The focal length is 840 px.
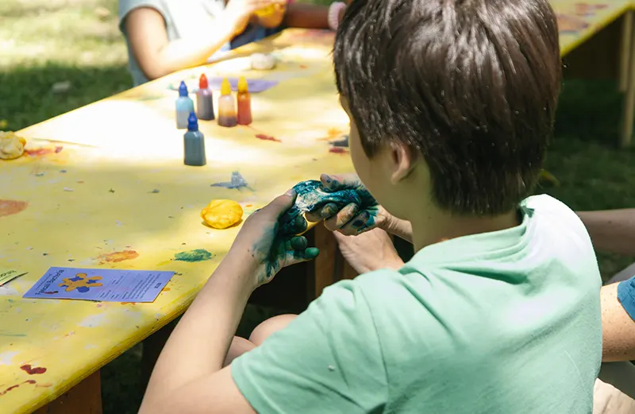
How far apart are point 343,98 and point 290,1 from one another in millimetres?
2957

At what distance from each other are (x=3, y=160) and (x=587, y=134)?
13.4 feet

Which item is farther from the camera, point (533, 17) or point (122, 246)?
point (122, 246)

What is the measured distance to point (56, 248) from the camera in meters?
1.75

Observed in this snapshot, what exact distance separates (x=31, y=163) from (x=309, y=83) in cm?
119

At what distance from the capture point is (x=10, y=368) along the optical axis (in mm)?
1319

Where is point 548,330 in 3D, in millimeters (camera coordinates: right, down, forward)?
(296, 159, 1080)

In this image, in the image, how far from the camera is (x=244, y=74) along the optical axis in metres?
3.20

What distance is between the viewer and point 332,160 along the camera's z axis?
2307mm

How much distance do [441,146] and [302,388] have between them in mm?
359

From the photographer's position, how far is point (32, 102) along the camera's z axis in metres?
5.80

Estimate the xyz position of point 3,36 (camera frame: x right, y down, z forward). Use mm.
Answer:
(-2721, -1479, 7297)

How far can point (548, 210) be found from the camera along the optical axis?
50.3 inches

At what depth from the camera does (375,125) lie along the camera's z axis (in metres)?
1.15

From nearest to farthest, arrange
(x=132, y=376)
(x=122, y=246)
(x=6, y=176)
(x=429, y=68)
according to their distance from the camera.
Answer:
(x=429, y=68) < (x=122, y=246) < (x=6, y=176) < (x=132, y=376)

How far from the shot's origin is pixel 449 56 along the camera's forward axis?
1.06 m

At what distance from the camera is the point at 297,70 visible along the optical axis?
130 inches

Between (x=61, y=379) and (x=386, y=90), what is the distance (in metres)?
0.66

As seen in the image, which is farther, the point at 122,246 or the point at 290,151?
the point at 290,151

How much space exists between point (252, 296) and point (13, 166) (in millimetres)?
832

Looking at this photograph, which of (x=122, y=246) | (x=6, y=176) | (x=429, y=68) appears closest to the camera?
(x=429, y=68)

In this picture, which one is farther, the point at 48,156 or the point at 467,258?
the point at 48,156

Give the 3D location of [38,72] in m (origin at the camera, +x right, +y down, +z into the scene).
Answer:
(-2.13, -1.02, 6.43)
